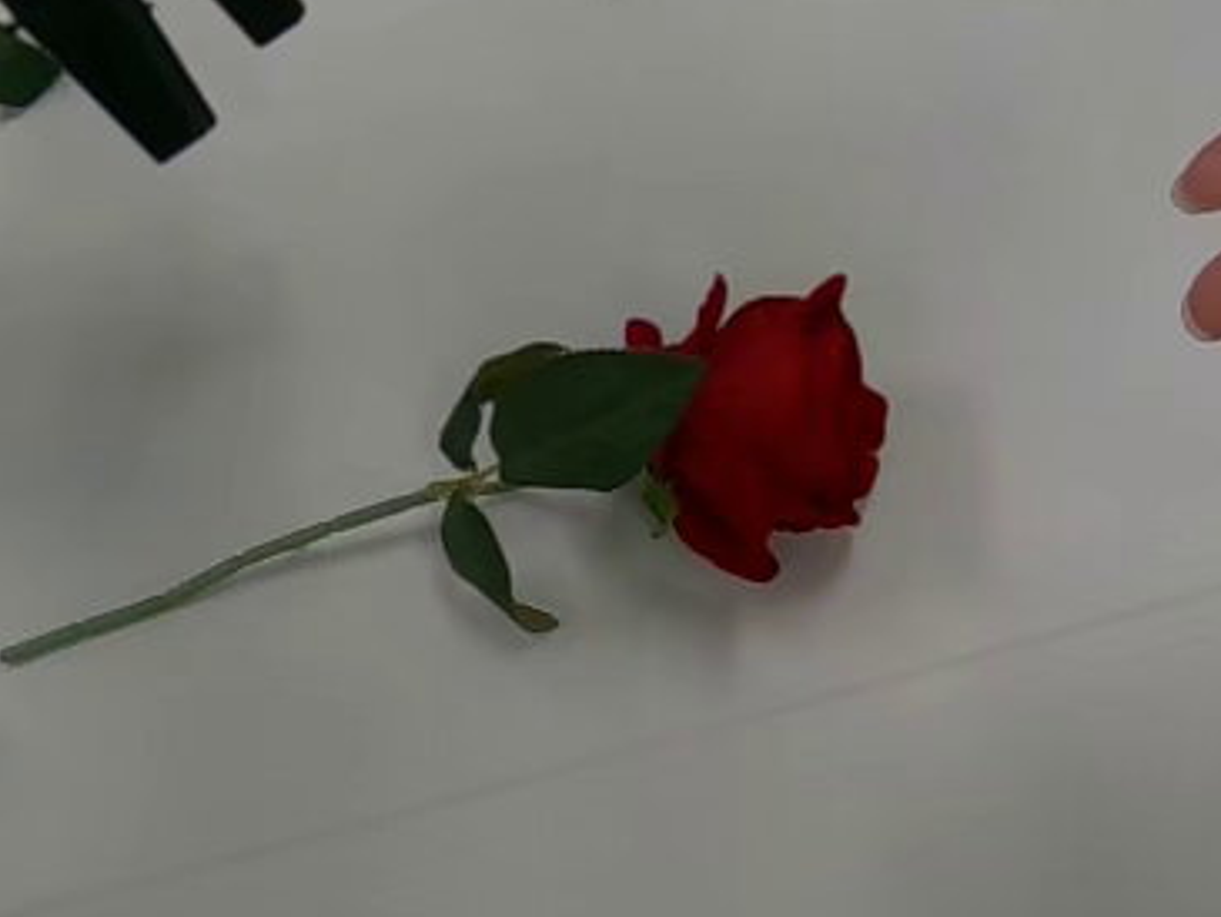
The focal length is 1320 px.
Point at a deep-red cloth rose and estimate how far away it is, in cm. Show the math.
Location: (781, 416)
Edge pixels: (716, 279), (802, 529)
Size in pixels = √((802 - 716)² + (529 - 279)²) = 264 px
Actual size ≈ 8.1 cm
Distance = focal length × actual size / size in pixels = 1320 × 8.1 / 264 = 40.5 cm
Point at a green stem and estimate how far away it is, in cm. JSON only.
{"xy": [473, 483], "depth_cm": 43.4}
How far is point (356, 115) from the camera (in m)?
0.57
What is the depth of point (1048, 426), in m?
0.41
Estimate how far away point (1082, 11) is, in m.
0.49
